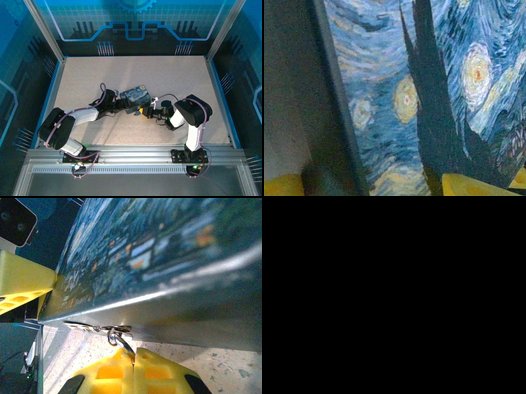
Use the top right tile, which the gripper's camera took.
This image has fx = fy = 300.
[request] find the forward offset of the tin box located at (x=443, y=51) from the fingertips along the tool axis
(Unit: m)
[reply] 0.011 m
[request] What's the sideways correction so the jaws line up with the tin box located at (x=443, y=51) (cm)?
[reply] right 2.0 cm
